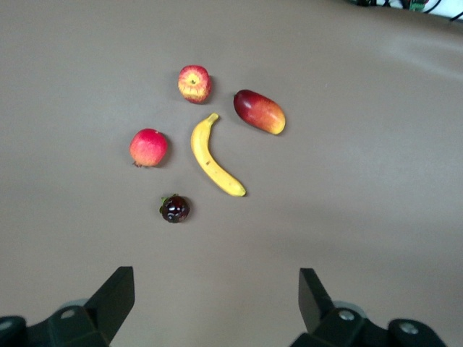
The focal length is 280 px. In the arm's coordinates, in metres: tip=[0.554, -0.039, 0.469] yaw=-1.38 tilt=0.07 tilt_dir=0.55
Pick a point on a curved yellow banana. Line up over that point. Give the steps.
Curved yellow banana: at (224, 180)
Spot straight below the gripper: (234, 198)
Offset right in the picture ≈ -0.020 m
Offset up in the picture ≈ 0.043 m
Picture right, in the arm's axes = (cos(yaw), sin(yaw)) = (cos(-1.38), sin(-1.38)) = (0.190, -0.982)
Picture up, in the arm's axes = (-sin(yaw), cos(yaw)) = (0.982, 0.190)
Move = offset right * picture right + offset up * picture up = -0.020 * (0.190, -0.982) + 0.043 * (0.982, 0.190) = (0.038, 0.028) m
Goal = tip + move = (0.554, -0.039) + (0.038, 0.028) = (0.592, -0.011) m
Distance to move = sqrt(0.038^2 + 0.028^2) = 0.047 m
Already lined up (within 0.02 m)? 0.047 >= 0.02, so no
